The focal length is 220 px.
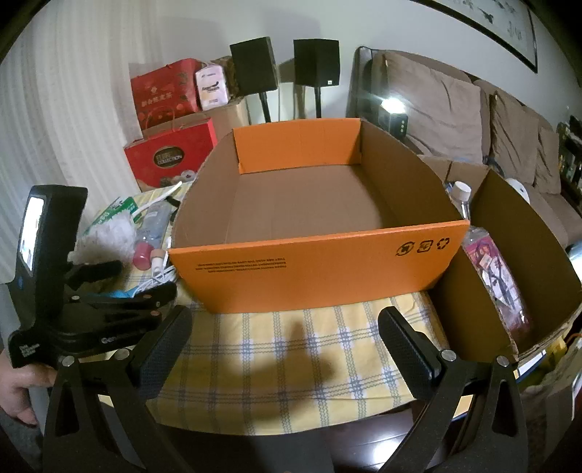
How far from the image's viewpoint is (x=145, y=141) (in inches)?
22.44

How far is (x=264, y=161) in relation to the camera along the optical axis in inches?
15.46

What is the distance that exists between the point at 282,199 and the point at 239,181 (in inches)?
4.12

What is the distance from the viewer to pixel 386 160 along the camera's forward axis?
30.2 cm

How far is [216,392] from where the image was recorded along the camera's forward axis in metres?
0.149

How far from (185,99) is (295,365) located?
30.68 inches

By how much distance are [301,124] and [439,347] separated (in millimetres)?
377

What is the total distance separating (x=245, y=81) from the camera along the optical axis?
64.6cm

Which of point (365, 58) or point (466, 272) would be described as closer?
point (466, 272)

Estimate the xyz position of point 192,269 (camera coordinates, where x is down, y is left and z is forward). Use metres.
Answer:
(0.021, 0.068, 0.153)

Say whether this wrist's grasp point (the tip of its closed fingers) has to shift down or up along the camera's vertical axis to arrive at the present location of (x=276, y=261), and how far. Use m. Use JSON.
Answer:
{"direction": "up", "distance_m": 0.023}

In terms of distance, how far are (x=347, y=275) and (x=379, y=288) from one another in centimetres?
4.5

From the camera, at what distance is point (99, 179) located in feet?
1.379

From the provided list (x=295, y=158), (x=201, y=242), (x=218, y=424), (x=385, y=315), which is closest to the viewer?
(x=385, y=315)

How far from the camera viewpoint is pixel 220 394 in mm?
148

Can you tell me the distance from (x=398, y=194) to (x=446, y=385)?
0.904 ft

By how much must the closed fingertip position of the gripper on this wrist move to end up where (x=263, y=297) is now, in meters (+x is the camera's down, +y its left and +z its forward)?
(0.010, 0.020, 0.054)

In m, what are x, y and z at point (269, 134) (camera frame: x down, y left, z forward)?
(-0.187, 0.028, 0.361)

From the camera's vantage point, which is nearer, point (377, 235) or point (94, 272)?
point (377, 235)

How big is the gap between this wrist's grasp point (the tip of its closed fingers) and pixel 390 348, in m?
0.065

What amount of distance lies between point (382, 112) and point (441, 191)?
583 millimetres

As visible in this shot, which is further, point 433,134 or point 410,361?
point 433,134

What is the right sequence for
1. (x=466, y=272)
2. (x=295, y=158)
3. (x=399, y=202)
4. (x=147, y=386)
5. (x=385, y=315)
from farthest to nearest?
(x=295, y=158) > (x=399, y=202) > (x=466, y=272) > (x=385, y=315) > (x=147, y=386)

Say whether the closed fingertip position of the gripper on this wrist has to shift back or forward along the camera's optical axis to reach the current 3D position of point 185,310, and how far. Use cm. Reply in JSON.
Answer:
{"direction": "back", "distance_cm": 3.4}

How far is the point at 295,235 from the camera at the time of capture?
27.6 cm

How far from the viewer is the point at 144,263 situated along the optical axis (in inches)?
9.92

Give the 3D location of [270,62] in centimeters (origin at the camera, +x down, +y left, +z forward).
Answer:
(-62.0, 5.1, 59.2)
